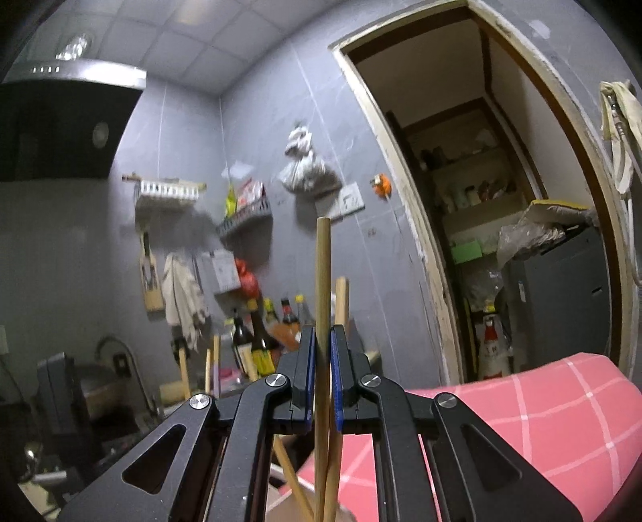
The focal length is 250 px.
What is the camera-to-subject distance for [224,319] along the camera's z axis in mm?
934

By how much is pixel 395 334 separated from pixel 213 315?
0.677 meters

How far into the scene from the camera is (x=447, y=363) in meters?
0.647

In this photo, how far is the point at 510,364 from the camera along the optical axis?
3.818ft

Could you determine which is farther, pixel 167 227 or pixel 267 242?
pixel 267 242

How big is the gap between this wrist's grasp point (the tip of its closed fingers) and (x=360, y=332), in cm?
71.0

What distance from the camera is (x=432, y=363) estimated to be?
67.1cm

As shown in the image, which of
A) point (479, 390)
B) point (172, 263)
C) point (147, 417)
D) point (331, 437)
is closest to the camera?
point (331, 437)

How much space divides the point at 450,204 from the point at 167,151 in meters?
1.916

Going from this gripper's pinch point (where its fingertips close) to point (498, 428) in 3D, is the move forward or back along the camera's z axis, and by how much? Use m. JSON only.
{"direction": "forward", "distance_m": 0.066}

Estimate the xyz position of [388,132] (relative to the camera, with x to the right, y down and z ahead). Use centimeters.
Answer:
(23.3, -45.1, 71.3)

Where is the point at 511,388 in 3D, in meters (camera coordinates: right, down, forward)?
(0.296, 0.184, 0.257)

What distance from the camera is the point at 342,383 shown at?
7.7 cm

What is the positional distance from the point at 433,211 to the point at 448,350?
0.991 m

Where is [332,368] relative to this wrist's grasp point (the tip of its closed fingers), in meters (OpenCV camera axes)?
(0.005, 0.003, -0.036)

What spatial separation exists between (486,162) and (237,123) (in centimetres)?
181.7

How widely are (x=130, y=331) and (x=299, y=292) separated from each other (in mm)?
640

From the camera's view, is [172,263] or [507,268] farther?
[507,268]

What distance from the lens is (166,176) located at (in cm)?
85.9

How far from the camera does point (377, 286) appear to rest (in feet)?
2.503

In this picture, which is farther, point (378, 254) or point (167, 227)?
point (167, 227)

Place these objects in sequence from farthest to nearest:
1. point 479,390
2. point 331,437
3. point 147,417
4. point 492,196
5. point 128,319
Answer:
point 492,196 > point 128,319 > point 147,417 > point 479,390 > point 331,437

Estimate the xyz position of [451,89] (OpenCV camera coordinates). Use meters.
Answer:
(1.082, -1.451, 1.397)

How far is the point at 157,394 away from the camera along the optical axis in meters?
0.614

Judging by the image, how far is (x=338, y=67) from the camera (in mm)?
762

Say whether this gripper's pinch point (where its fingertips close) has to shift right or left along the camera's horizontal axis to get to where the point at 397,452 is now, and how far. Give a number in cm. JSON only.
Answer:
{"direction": "right", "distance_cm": 1.9}

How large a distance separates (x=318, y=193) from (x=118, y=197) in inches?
30.25
